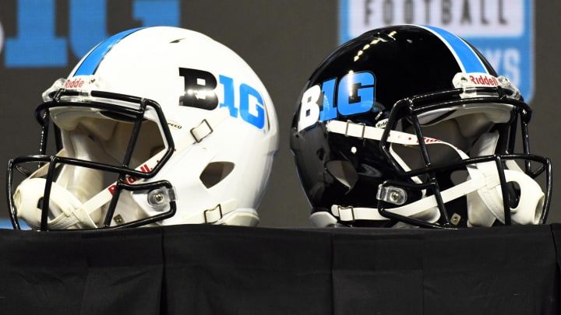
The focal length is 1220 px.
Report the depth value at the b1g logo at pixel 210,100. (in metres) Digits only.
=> 1.46
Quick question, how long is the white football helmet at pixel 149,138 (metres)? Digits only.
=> 0.33
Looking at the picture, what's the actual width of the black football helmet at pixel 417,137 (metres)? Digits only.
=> 0.24
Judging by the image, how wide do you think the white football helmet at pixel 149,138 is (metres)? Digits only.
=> 0.24
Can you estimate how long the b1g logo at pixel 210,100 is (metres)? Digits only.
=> 0.11
